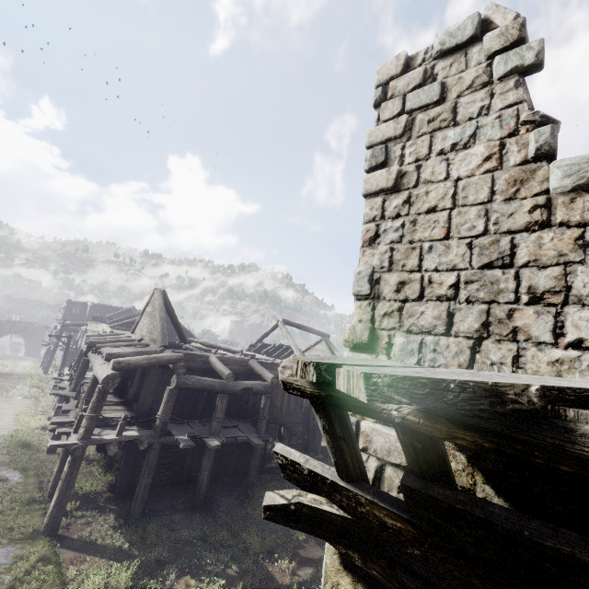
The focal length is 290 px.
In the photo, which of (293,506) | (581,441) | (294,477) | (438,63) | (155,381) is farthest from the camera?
(155,381)

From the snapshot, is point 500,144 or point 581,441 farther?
point 500,144

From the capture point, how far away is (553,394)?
1406 millimetres

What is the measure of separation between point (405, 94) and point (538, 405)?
4994 millimetres

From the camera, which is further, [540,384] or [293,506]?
[293,506]

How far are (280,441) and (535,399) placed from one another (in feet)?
68.0

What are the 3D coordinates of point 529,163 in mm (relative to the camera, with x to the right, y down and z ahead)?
(2713, -1513, 3398)

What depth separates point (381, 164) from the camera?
4.63 metres

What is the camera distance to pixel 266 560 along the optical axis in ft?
30.9

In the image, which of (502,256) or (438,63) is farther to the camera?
(438,63)

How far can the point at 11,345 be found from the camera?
6812cm

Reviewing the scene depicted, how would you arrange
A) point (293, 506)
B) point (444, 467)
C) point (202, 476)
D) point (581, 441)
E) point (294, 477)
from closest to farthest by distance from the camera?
point (581, 441), point (444, 467), point (293, 506), point (294, 477), point (202, 476)

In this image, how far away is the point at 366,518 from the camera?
273 cm

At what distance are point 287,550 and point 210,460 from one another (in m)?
4.29

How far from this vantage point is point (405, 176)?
4383 millimetres

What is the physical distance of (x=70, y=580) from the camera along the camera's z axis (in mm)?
7863

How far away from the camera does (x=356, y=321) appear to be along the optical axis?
4.39 metres

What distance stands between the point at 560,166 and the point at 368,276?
2401mm

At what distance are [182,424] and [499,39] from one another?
49.3 ft

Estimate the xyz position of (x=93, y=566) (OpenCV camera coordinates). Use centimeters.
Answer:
(-574, 776, 841)

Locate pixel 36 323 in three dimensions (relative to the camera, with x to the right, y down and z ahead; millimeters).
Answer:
(-43992, 4940, 50188)

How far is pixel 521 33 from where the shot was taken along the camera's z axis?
3.68 metres

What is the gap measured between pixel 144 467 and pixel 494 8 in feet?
47.9
